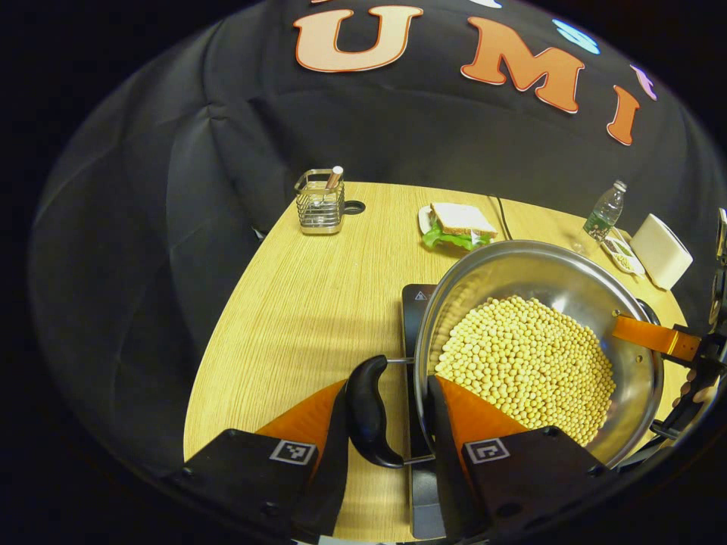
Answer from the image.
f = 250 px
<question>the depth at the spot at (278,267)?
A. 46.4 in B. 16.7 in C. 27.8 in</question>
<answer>B</answer>
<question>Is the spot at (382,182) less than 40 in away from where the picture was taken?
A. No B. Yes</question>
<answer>B</answer>
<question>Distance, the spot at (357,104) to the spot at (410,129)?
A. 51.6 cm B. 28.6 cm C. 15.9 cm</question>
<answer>C</answer>
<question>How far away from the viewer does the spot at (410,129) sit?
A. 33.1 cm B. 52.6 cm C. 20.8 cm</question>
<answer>B</answer>
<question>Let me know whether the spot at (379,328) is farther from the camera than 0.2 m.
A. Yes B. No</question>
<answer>A</answer>
